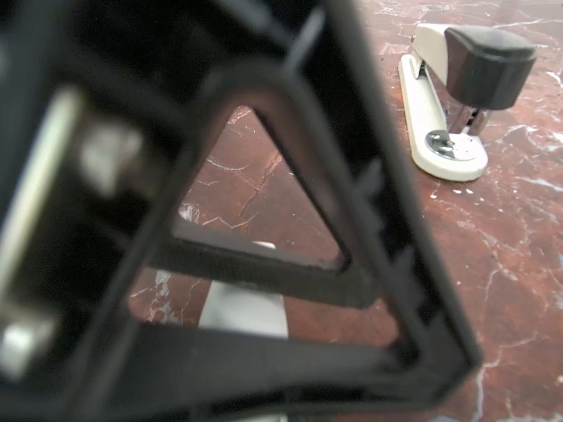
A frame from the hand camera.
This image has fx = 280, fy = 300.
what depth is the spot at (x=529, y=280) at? 13.7 centimeters
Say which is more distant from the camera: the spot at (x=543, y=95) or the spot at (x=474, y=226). the spot at (x=543, y=95)
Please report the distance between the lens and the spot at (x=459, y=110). 16.4 centimeters
